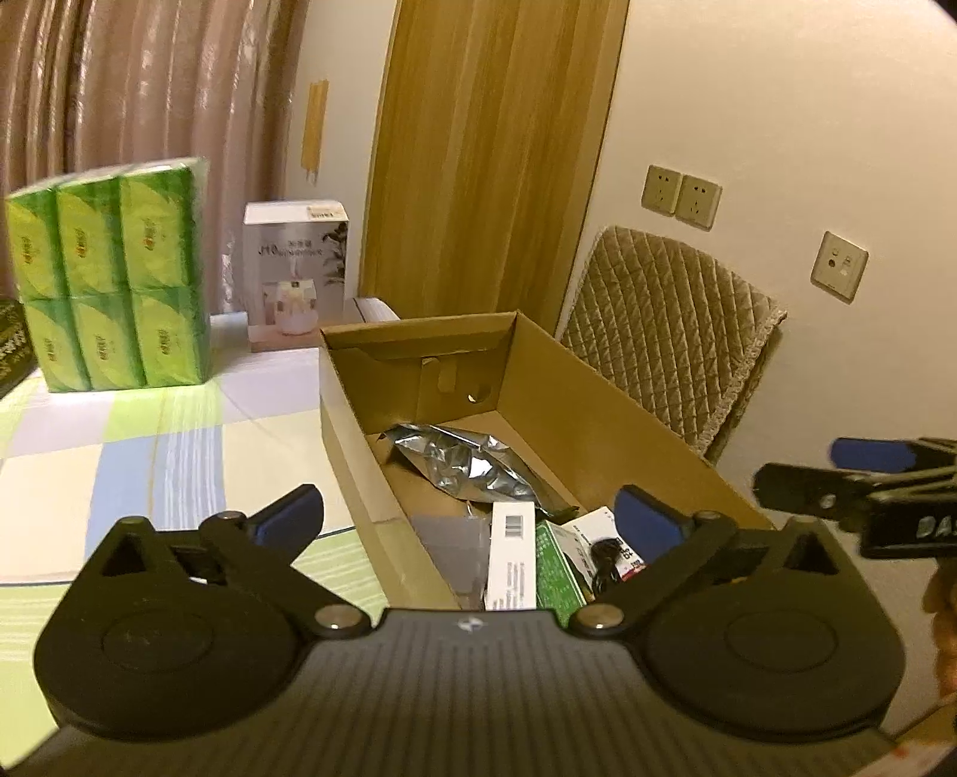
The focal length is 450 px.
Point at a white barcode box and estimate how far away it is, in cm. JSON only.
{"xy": [512, 556], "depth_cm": 23.8}
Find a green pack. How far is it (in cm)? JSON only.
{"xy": [557, 568], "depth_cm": 26.9}
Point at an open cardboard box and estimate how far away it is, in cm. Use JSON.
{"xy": [599, 413], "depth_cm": 38.0}
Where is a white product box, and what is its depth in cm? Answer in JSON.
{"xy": [296, 269], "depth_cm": 51.9}
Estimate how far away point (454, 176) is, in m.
0.721
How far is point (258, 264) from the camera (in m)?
0.493
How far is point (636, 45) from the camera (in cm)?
69.9
